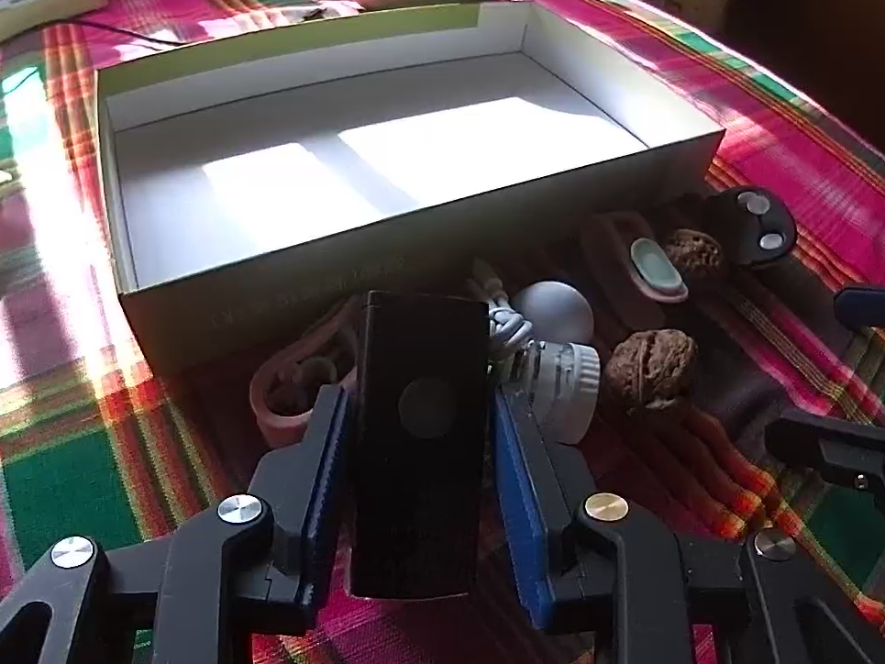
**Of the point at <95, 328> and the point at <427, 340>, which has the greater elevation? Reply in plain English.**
The one that's higher is the point at <427, 340>.

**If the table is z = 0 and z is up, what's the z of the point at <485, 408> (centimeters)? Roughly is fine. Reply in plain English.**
Relative to the table, the height of the point at <485, 408> is 4 cm.

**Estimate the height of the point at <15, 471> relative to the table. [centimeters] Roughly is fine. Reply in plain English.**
The point at <15, 471> is 0 cm above the table.

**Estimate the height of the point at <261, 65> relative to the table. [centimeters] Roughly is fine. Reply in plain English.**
Measured up from the table, the point at <261, 65> is at 2 cm.

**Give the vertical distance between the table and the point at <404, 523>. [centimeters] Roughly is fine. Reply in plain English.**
The point at <404, 523> is 3 cm above the table.

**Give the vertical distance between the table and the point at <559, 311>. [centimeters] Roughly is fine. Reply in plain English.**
Measured up from the table, the point at <559, 311> is at 2 cm.

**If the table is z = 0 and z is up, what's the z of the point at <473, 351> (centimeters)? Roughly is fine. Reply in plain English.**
Measured up from the table, the point at <473, 351> is at 4 cm.

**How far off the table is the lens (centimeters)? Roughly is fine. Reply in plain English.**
The lens's height over the table is 14 cm.

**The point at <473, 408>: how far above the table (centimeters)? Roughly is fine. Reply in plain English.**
Relative to the table, the height of the point at <473, 408> is 4 cm.

